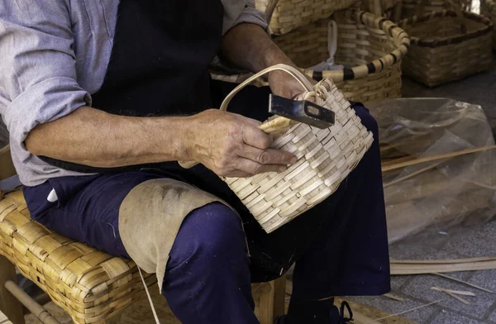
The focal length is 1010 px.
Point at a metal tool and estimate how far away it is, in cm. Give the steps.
Location: (290, 117)
Edge pixels: (179, 162), (331, 111)
Size in the image = sqrt((331 - 179)**2 + (162 - 111)**2) = 160 px
Physical size ~ 23.3 cm
Depth = focal length * physical size / size in the image = 1010 * 23.3 / 160 = 147.1 cm
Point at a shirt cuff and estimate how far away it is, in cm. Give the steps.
Location: (43, 106)
Edge pixels: (7, 126), (80, 87)
Size in the image = sqrt((80 - 7)**2 + (126 - 87)**2) = 83 px
Physical size ~ 13.1 cm
Depth = focal length * physical size / size in the image = 1010 * 13.1 / 83 = 159.4 cm
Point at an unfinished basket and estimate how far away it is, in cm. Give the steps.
Location: (310, 155)
Edge pixels: (260, 223), (343, 96)
Size in the image = sqrt((343 - 260)**2 + (223 - 96)**2) = 152 px
Physical size ~ 24.1 cm
Depth = focal length * physical size / size in the image = 1010 * 24.1 / 152 = 160.1 cm
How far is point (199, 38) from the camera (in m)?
1.903
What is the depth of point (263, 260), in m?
1.788
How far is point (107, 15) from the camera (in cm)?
171.9
